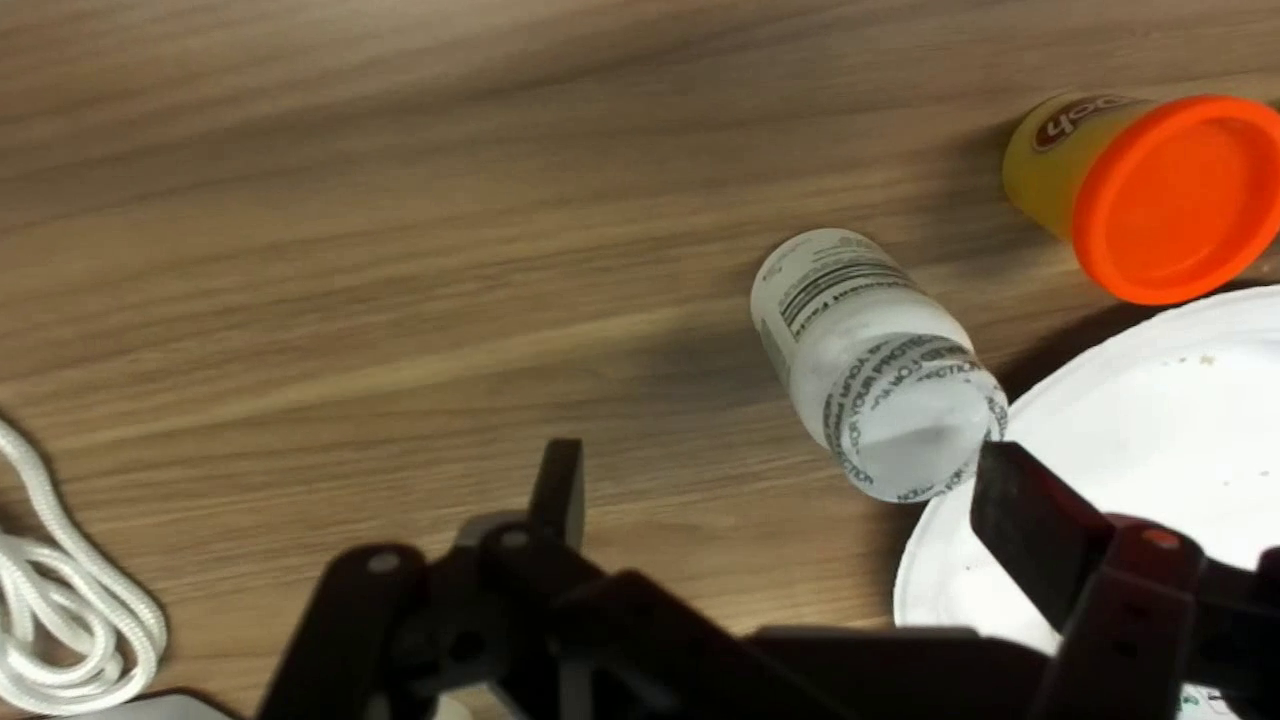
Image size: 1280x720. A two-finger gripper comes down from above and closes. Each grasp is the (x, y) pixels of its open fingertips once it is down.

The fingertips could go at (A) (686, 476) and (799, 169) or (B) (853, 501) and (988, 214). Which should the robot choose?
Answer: B

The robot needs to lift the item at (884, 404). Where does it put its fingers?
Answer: [[762, 430], [982, 286]]

